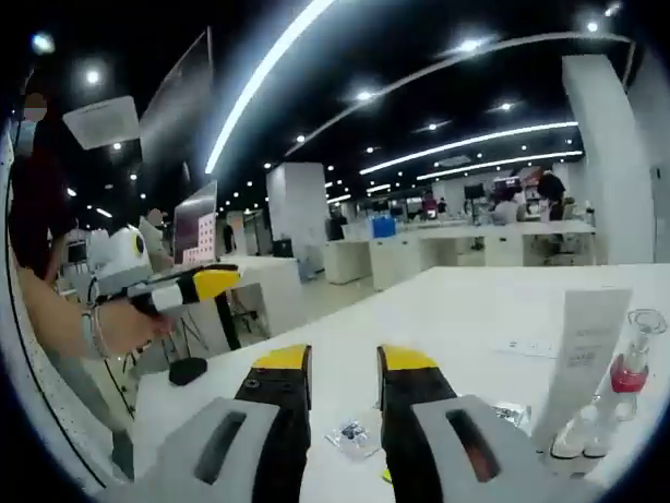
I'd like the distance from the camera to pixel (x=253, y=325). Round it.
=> 2.18 meters
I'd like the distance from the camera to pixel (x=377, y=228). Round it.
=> 3.08 meters
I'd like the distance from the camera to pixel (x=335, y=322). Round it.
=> 0.62 meters
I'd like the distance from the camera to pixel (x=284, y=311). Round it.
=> 2.07 meters
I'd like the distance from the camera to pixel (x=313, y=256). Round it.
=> 4.70 meters
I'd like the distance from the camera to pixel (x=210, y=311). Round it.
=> 1.61 meters
